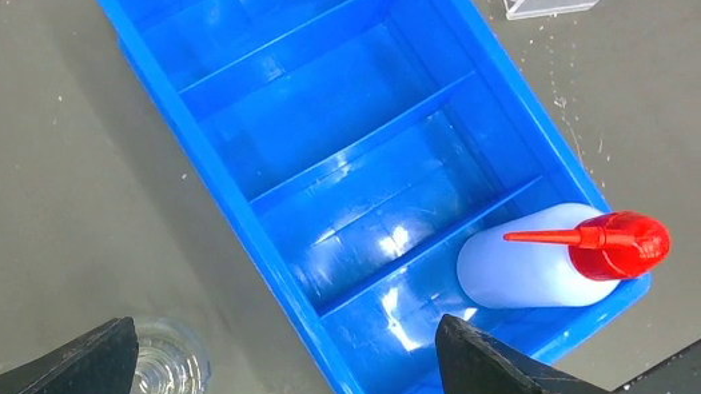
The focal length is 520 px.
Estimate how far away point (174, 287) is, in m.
0.369
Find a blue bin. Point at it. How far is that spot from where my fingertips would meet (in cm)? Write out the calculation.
Where the fingertips would meet: at (283, 331), depth ≈ 14.9 cm
Blue bin: at (426, 123), depth ≈ 39.6 cm
Ahead = object depth − fingertip depth = 39.6 − 14.9 = 24.7 cm
Right of the fingertips ≈ 11.0 cm
Down from the fingertips ≈ -12.6 cm
Straight-line distance = √(ahead² + right² + down²) = √(24.7² + 11.0² + (-12.6)²) = 29.8 cm
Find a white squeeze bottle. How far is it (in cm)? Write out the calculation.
Pixel: (557, 257)
Edge pixels: (562, 205), (564, 306)
Size in pixels = √((564 − 562)² + (306 − 205)²) = 101 px
Real size ≈ 5.7 cm
Distance = focal length × real size / size in pixels = 520 × 5.7 / 101 = 29.3 cm
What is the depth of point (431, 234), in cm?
38.7
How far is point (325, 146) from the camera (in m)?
0.388
